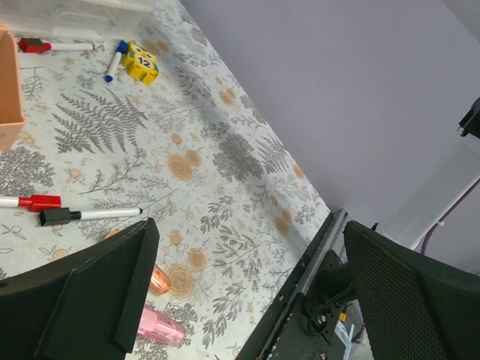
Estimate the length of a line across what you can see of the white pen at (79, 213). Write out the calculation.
Actual size ≈ 9.9 cm
Endpoints: (40, 218), (138, 207)
Size in pixels = √((138 − 40)² + (218 − 207)²) = 99 px
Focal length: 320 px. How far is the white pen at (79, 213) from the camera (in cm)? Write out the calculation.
Depth = focal length × actual size / size in pixels = 320 × 9.9 / 99 = 32.0 cm
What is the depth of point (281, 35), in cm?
79.4
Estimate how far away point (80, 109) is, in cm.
39.4
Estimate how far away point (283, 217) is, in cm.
60.8
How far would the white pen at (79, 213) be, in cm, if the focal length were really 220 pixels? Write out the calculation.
Depth = focal length × actual size / size in pixels = 220 × 9.9 / 99 = 22.0 cm
